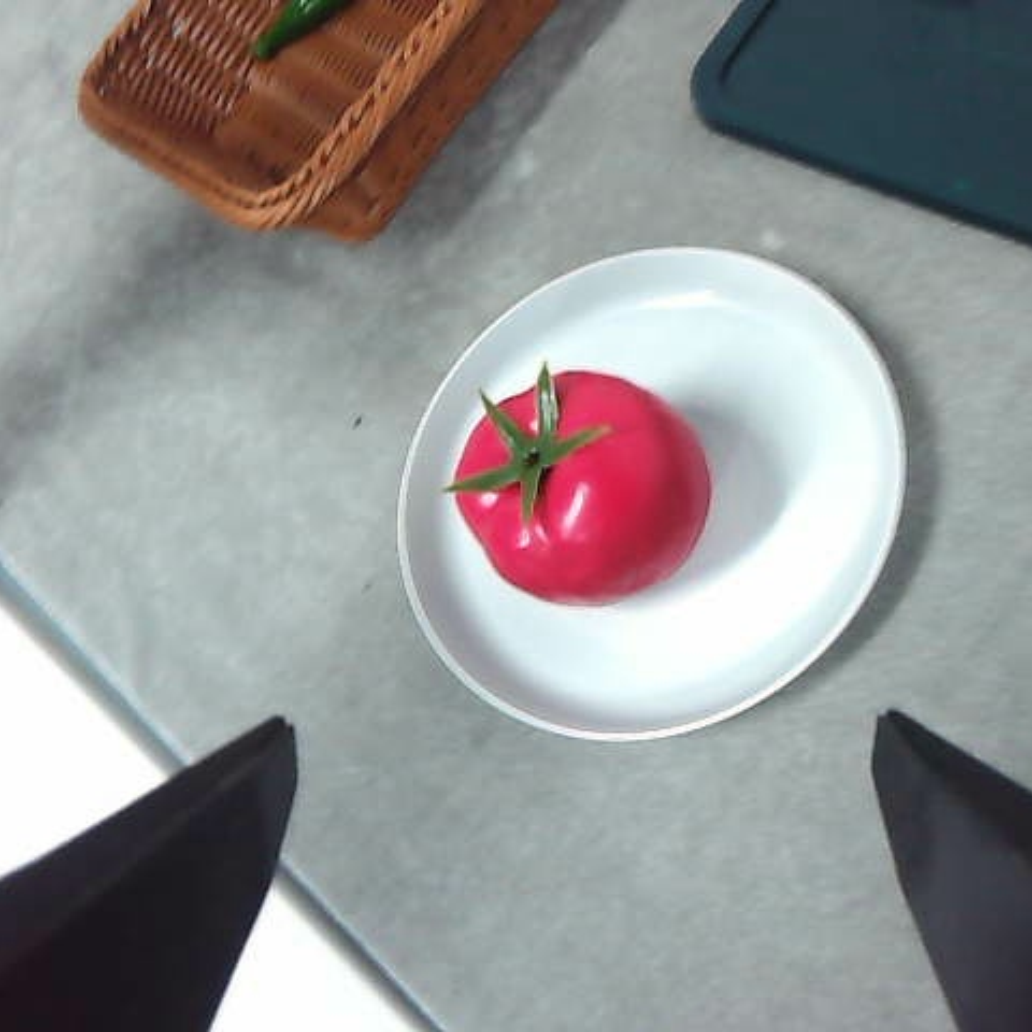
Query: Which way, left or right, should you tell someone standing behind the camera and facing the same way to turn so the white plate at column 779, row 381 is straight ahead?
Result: right
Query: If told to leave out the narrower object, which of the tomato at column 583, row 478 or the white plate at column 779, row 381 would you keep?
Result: the white plate
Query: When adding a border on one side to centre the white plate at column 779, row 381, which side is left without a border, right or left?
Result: left
